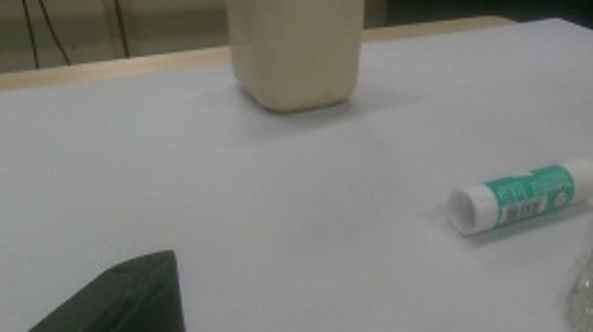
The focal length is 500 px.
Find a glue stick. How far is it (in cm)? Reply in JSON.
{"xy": [507, 201], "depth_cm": 26.2}
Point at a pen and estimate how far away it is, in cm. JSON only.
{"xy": [585, 296], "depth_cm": 22.8}
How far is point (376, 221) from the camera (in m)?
0.27
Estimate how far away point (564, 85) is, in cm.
46.1
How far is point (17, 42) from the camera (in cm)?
120.8
